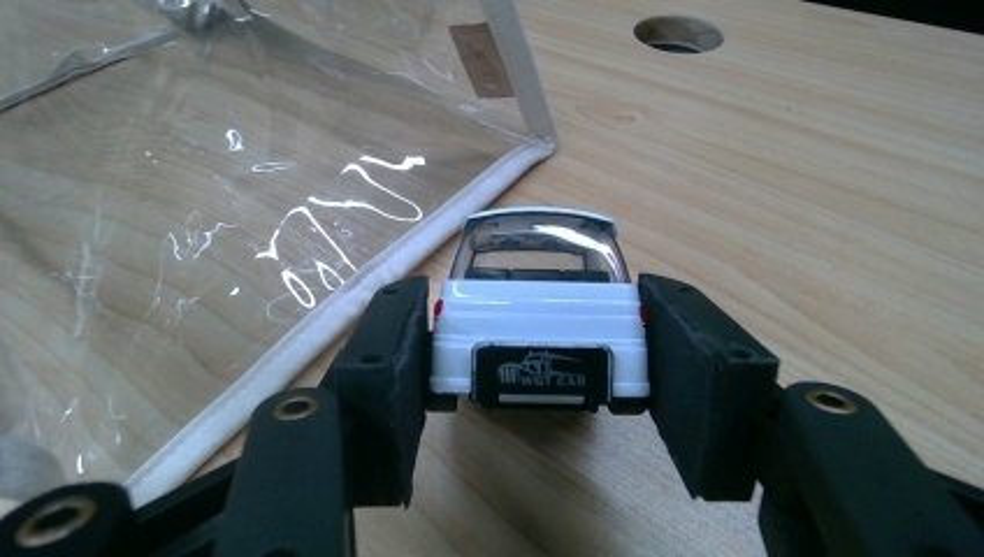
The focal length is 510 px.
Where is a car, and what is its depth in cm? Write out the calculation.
Pixel: (537, 307)
Edge pixels: (435, 307), (642, 310)
Size in the image = √((642 - 435)² + (310 - 307)²) = 207 px
Real size ≈ 3.7 cm
Distance = focal length · real size / size in the image = 510 · 3.7 / 207 = 9.1 cm
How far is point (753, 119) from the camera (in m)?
0.225
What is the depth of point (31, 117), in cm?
24.0
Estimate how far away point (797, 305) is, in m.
0.159
